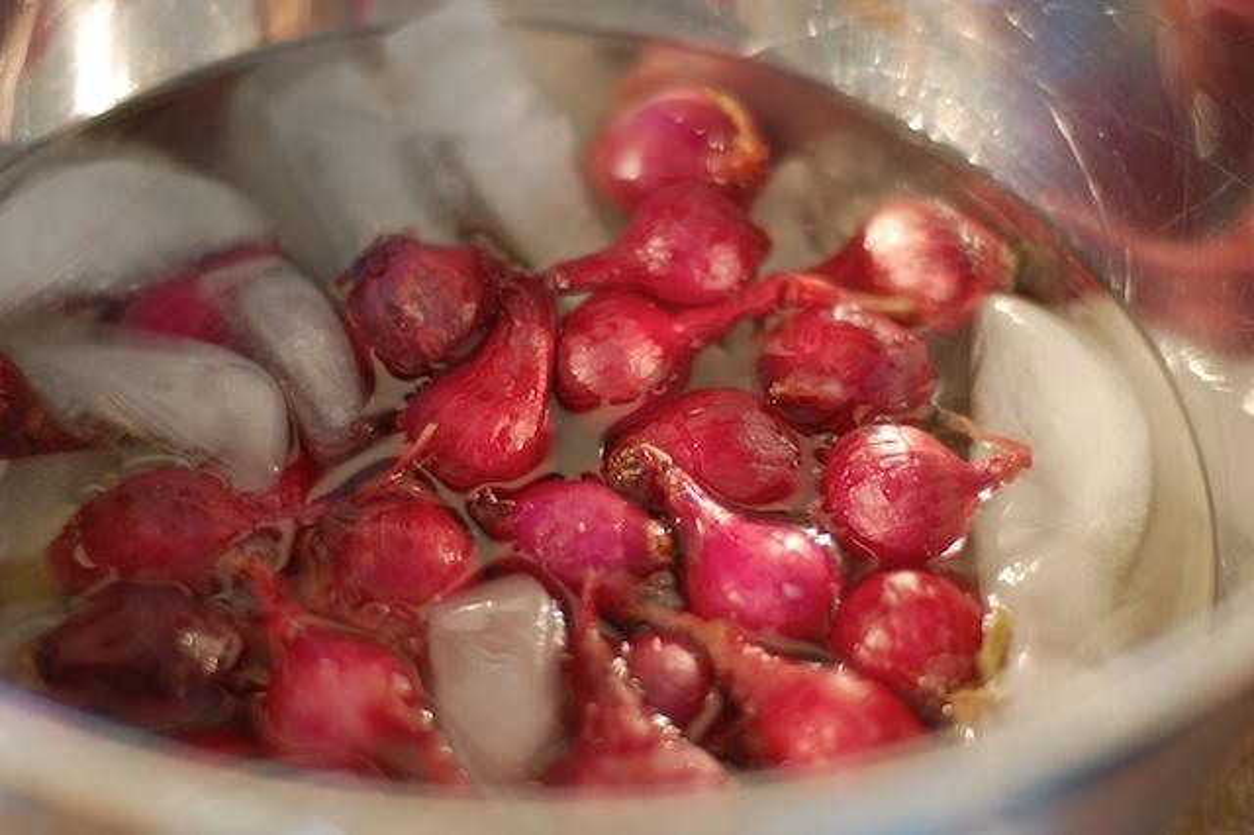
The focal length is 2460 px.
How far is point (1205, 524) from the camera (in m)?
0.386
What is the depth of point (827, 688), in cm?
33.7
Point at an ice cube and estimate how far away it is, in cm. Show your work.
Pixel: (1062, 489)
Edges: (1047, 312), (1070, 665)
Size in pixels = √((1070 − 1047)² + (665 − 312)²) = 354 px
True size ≈ 5.4 cm
Distance from the camera = focal length × true size ÷ size in pixels = 2460 × 5.4 ÷ 354 = 37.5 cm
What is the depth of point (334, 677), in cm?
33.5
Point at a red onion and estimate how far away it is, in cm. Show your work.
Pixel: (798, 702)
Edges: (645, 616), (904, 741)
Size in pixels = √((904 − 645)² + (741 − 616)²) = 288 px
True size ≈ 3.9 cm
Distance from the camera = focal length × true size ÷ size in pixels = 2460 × 3.9 ÷ 288 = 33.3 cm
